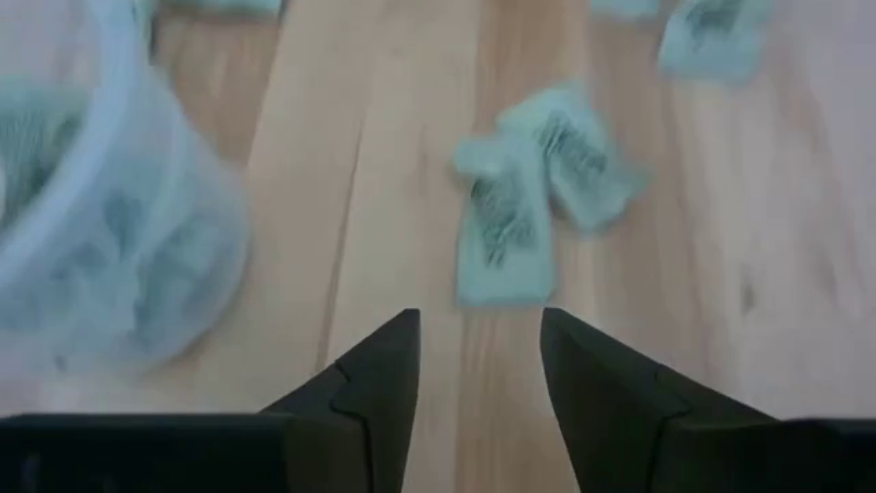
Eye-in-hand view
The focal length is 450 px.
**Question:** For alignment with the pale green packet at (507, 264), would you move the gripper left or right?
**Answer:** I'd say right.

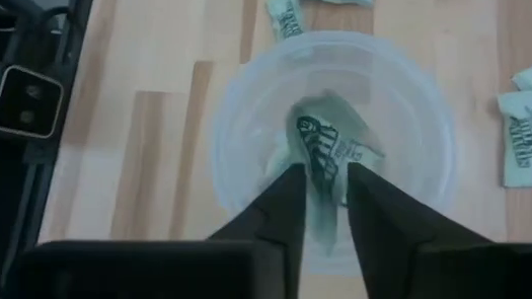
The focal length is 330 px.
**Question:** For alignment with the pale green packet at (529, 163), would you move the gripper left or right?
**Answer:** I'd say right.

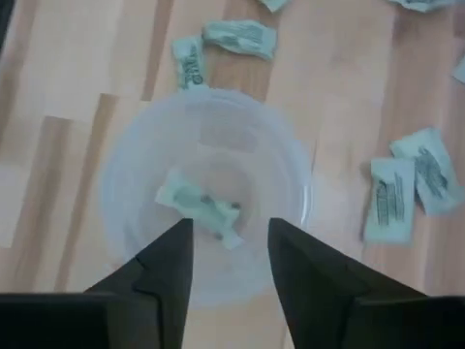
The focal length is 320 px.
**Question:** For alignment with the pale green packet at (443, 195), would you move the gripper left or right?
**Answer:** I'd say right.

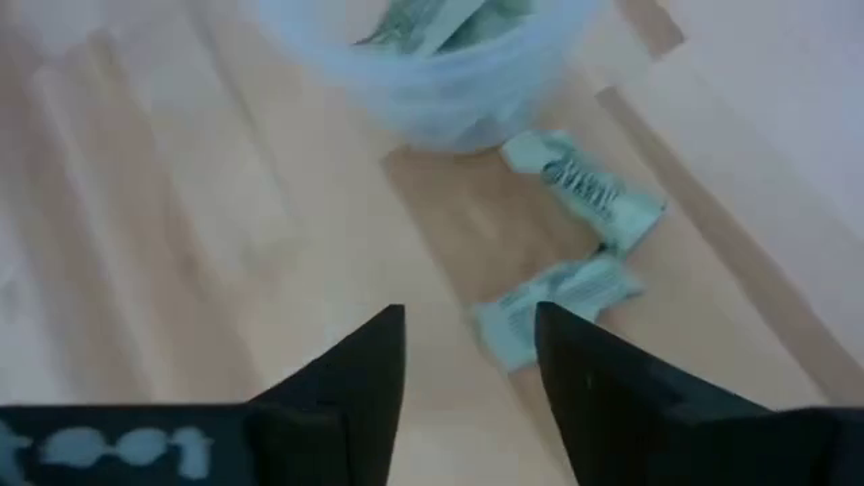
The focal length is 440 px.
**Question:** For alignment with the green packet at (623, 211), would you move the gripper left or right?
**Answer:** I'd say right.

